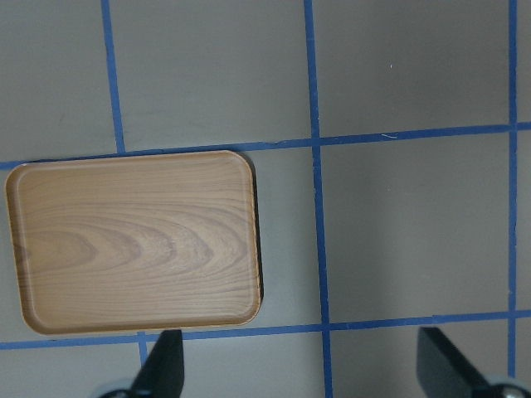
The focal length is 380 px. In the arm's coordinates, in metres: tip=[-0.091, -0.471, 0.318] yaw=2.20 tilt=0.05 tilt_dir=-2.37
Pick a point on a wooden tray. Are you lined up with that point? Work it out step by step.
Wooden tray: pixel (138, 242)
Where the gripper would land: (281, 228)
Gap right in the image ≈ -0.184 m
Gap up in the image ≈ -0.015 m
Image right, in the arm's axes = (cos(yaw), sin(yaw)) = (cos(2.20), sin(2.20)) = (-0.589, 0.808)
Image up, in the arm's axes = (-sin(yaw), cos(yaw)) = (-0.808, -0.589)
Move = gap right · image right + gap up · image up = -0.184 · (-0.589, 0.808) + (-0.015) · (-0.808, -0.589) = (0.120, -0.140) m
Goal = tip + move = (-0.091, -0.471) + (0.120, -0.140) = (0.029, -0.611) m
Length of the move = √(0.120² + (-0.140)²) = 0.184 m
Lined up (within 0.02 m)? 0.184 ≥ 0.02, so no
